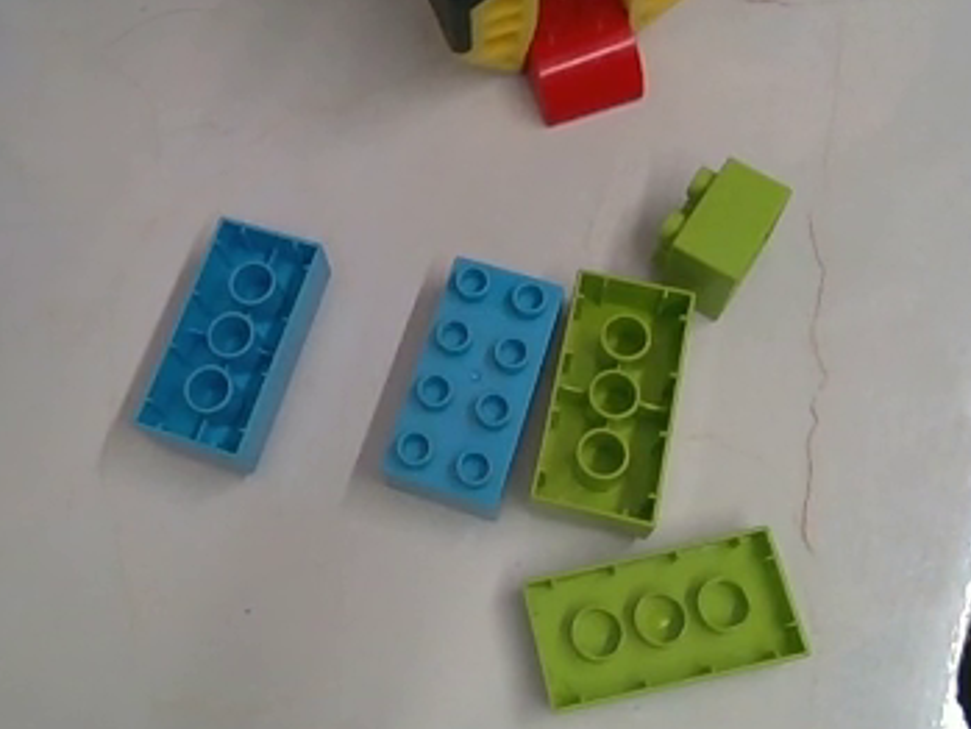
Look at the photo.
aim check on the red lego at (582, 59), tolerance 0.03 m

No

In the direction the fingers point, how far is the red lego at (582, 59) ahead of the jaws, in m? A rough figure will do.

0.25 m

